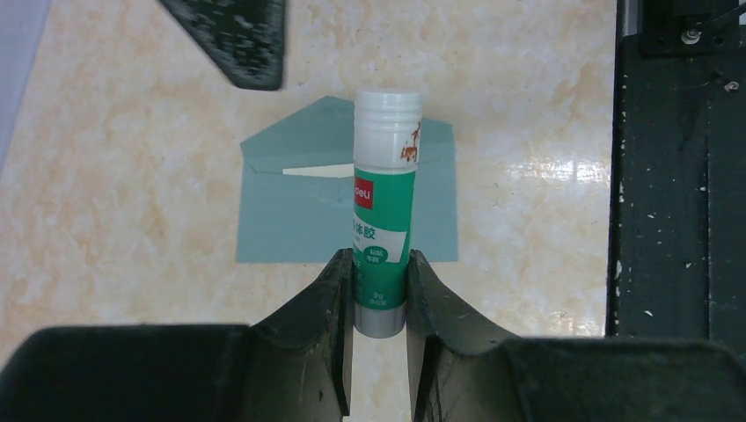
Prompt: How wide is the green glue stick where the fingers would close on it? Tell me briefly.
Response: 1.7 centimeters, roughly.

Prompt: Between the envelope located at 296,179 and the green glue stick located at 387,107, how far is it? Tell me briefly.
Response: Looks like 29.8 centimeters.

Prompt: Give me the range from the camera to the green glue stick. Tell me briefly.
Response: Somewhere near 10.2 centimeters.

